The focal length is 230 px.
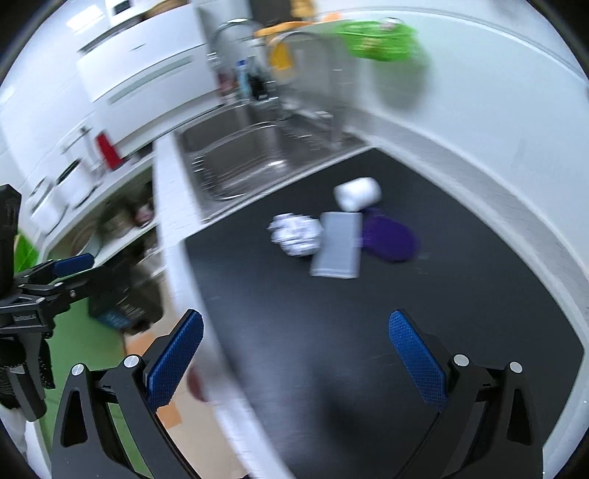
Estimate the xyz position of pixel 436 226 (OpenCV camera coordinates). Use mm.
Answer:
(216, -37, 300)

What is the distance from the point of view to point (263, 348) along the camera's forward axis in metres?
0.236

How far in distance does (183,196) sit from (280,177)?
22.2 centimetres

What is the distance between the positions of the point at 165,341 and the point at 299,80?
80.9 cm

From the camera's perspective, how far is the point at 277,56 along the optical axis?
34.0cm

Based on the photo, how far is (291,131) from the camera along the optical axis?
56.7cm

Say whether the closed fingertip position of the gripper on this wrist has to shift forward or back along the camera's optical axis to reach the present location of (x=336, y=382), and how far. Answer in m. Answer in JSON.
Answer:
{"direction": "forward", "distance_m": 0.073}

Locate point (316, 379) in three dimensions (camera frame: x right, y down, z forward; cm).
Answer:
(2.0, 13.5, 20.8)

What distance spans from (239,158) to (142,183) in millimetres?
909

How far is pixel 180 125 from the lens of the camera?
82.7 centimetres

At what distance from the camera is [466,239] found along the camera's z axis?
10.85 inches

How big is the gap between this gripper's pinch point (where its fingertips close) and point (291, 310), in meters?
0.135

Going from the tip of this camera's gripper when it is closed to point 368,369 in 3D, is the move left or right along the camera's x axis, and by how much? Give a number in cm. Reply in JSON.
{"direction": "right", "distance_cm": 7.3}

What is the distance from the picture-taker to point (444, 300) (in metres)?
0.233

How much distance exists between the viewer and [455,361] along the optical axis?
6.2 cm

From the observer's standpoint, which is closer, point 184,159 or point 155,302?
point 184,159

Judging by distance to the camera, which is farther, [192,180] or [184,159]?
[184,159]

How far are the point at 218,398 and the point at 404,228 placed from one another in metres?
0.326

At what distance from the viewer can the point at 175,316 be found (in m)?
1.191

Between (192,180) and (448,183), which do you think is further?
(192,180)

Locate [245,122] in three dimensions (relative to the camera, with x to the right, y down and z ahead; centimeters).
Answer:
(-23.9, -59.0, 90.2)

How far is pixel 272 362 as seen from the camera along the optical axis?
22.5 centimetres

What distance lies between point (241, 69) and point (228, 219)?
86.1 centimetres

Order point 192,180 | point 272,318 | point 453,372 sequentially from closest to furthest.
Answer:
1. point 453,372
2. point 272,318
3. point 192,180

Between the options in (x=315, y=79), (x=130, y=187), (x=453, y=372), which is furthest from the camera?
(x=130, y=187)

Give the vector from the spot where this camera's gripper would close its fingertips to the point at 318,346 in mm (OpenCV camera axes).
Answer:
(23, 68, 100)

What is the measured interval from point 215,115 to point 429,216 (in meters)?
0.955
